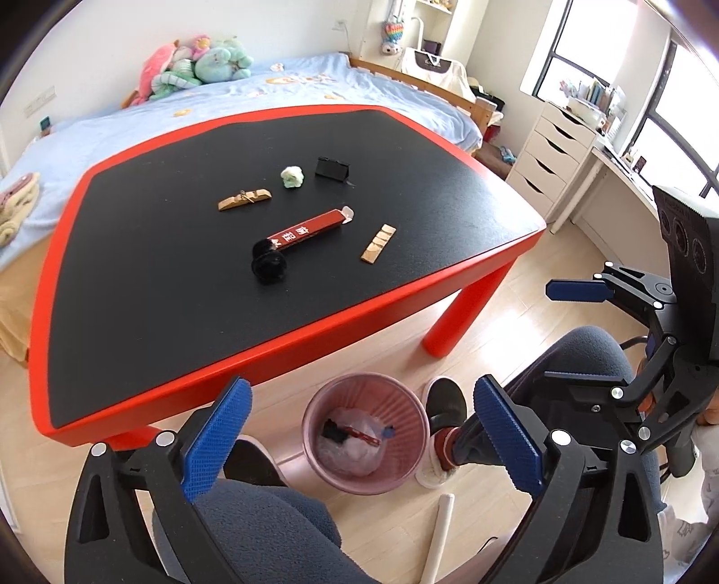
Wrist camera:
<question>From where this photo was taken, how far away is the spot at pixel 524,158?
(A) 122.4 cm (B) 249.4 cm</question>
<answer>(A)</answer>
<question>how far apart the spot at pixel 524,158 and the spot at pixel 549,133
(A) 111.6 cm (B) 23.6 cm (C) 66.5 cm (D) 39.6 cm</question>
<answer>(B)</answer>
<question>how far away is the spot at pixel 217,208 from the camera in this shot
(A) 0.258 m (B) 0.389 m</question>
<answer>(A)</answer>
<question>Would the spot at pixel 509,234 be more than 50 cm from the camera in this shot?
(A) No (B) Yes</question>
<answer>(A)</answer>
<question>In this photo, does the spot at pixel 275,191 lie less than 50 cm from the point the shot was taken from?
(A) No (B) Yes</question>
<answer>(B)</answer>
